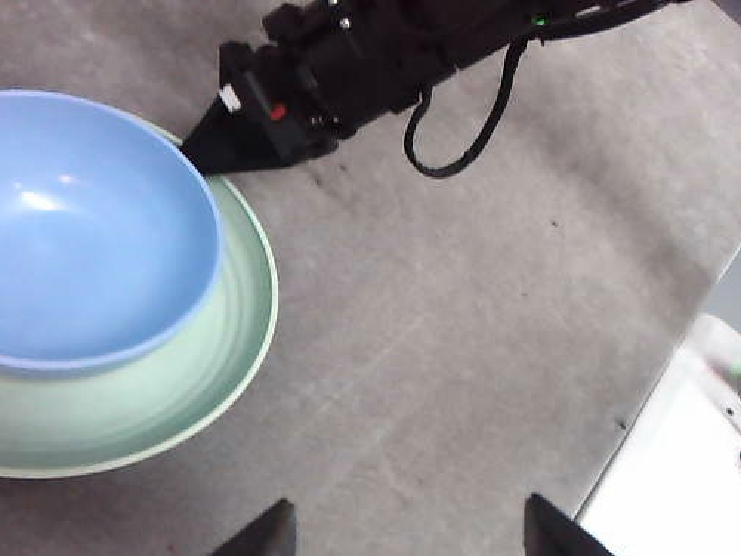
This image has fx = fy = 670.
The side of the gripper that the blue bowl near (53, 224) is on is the left.
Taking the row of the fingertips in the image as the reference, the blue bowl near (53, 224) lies above it.
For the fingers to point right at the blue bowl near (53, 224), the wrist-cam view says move up.
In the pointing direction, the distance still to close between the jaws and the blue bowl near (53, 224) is 20.8 centimeters.
